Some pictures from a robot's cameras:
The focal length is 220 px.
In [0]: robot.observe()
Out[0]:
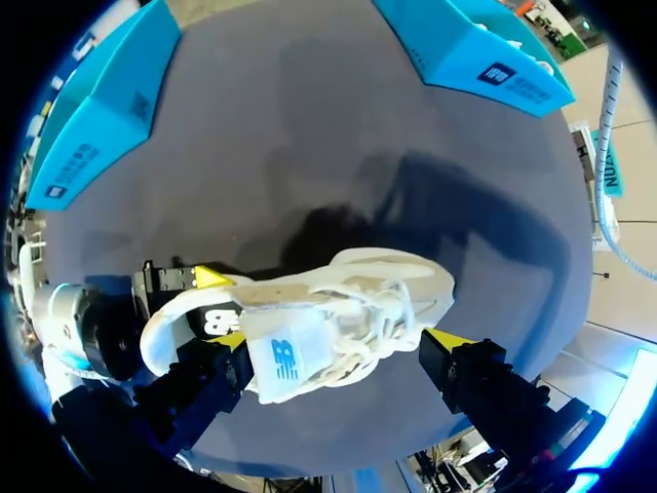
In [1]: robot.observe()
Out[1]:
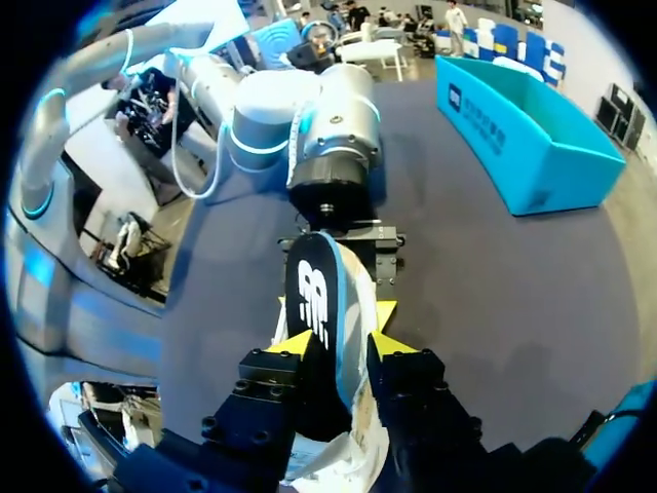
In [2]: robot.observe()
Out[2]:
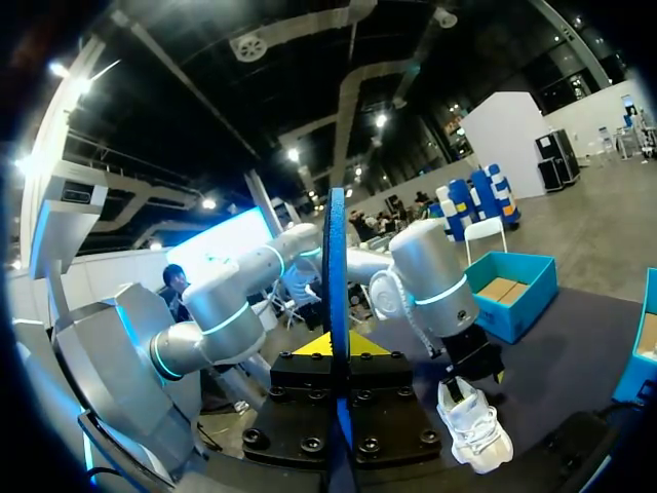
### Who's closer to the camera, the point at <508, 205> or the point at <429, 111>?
Looking at the point at <508, 205> and the point at <429, 111>, what sits nearer the lens is the point at <508, 205>.

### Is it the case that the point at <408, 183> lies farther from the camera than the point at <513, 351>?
Yes

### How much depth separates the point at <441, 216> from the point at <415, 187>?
Taking the point at <441, 216> as the reference, the point at <415, 187> is farther away by 210.8cm.

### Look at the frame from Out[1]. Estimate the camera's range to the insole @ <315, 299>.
Measured from the camera, the insole @ <315, 299> is 12.7cm away.

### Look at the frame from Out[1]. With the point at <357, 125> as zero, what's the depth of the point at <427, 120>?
The point at <427, 120> is farther from the camera than the point at <357, 125> by 17.4cm.

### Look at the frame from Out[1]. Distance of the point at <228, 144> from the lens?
The range from the camera to the point at <228, 144> is 28.6cm.

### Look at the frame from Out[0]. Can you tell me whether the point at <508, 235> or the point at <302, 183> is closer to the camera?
Between the point at <508, 235> and the point at <302, 183>, the one more in the foreground is the point at <302, 183>.

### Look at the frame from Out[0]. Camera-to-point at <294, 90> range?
The estimated depth of the point at <294, 90> from the camera is 20.8cm.

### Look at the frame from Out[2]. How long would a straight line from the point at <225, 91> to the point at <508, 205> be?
The real-world distance between the point at <225, 91> and the point at <508, 205> is approximately 555.0cm.

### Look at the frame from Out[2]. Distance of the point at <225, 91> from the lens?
The range from the camera to the point at <225, 91> is 279.3cm.

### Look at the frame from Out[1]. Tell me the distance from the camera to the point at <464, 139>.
The depth of the point at <464, 139> is 33.7cm.

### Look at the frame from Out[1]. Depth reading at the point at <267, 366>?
Relative to the camera, the point at <267, 366> sits at a depth of 7.7cm.

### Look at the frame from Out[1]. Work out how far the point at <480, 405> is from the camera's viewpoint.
In camera coordinates, the point at <480, 405> has a depth of 15.7cm.

